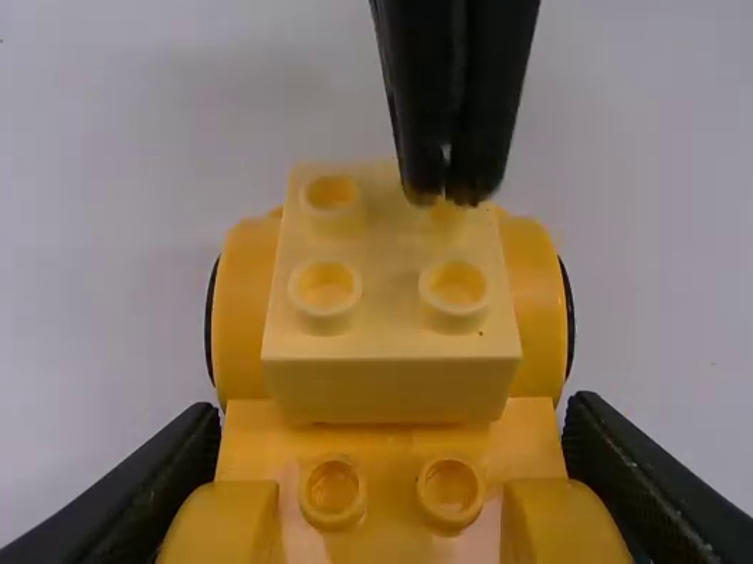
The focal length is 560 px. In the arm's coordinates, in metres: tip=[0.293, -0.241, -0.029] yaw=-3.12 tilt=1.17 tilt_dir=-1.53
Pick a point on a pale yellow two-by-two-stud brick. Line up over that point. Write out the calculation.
Pale yellow two-by-two-stud brick: at (390, 343)
Going straight down, the gripper lands at: (390, 430)
Error right in the picture ~ 0.001 m
Error up in the picture ~ 0.000 m
Picture right, in the arm's axes = (cos(yaw), sin(yaw)) = (cos(-3.12), sin(-3.12)) = (-1.000, -0.022)
Picture up, in the arm's axes = (-sin(yaw), cos(yaw)) = (0.022, -1.000)
Move = error right * picture right + error up * picture up = 0.001 * (-1.000, -0.022) + 0.000 * (0.022, -1.000) = (-0.001, 0.000) m
Goal = tip + move = (0.293, -0.241) + (-0.001, 0.000) = (0.292, -0.241) m
Distance to move = sqrt((-0.001)**2 + 0.000**2) = 0.001 m
Lined up to begin with (within 0.02 m)? 0.001 < 0.02, so yes
